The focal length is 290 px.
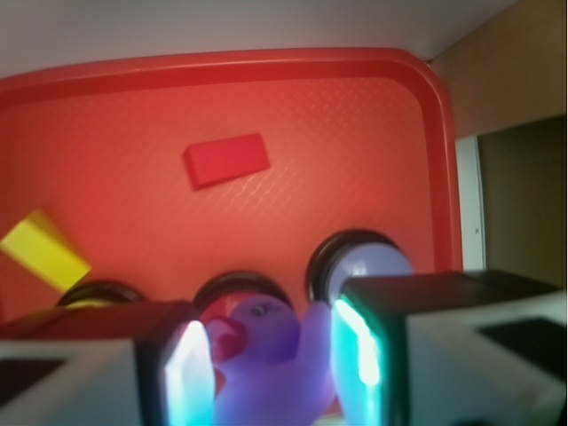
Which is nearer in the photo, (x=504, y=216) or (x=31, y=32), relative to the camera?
(x=31, y=32)

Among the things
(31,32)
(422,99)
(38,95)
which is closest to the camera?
(31,32)

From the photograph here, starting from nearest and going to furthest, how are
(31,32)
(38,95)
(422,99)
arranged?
(31,32), (38,95), (422,99)

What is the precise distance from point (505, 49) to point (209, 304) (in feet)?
0.887

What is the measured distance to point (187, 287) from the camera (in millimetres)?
233

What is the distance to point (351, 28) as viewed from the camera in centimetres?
19.9

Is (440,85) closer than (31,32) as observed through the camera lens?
No

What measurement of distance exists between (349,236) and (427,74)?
0.149 m

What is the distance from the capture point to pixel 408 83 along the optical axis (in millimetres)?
242

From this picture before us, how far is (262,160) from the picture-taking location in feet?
0.734

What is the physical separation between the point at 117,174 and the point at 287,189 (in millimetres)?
132

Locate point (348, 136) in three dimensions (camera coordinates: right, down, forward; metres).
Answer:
(0.065, -0.067, 0.242)

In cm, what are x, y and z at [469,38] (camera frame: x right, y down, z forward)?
(15.4, -13.8, 20.8)

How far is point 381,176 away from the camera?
0.248 m

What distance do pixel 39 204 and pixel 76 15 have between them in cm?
13.9

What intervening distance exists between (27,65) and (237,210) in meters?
0.183

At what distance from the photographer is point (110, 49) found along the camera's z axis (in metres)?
0.187

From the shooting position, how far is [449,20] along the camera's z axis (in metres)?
0.192

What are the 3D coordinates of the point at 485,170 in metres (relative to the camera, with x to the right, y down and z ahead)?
(0.202, -0.044, 0.262)

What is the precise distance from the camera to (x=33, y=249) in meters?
0.201

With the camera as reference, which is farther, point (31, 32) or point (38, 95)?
point (38, 95)

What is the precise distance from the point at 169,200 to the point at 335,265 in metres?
0.135

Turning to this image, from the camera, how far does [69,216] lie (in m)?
0.217
